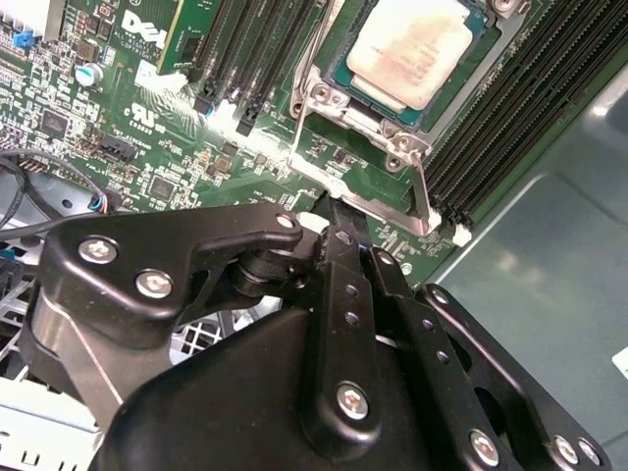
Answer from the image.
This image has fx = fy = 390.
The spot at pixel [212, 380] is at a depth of six centimetres.
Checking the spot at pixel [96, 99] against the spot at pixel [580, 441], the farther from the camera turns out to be the spot at pixel [96, 99].
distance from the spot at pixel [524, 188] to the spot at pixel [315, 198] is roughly eleven centimetres
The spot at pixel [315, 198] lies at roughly twenty-one centimetres from the camera.
